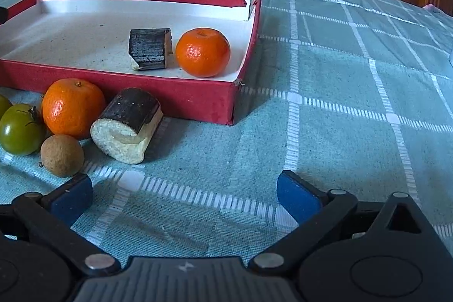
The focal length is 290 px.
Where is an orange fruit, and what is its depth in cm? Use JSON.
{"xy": [201, 51], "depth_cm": 21.9}
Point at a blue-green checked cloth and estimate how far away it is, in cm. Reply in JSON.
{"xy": [353, 98], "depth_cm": 21.4}
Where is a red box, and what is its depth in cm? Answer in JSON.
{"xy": [84, 20], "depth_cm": 33.8}
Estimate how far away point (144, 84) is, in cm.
18.4
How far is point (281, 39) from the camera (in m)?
0.296
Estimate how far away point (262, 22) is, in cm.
33.0
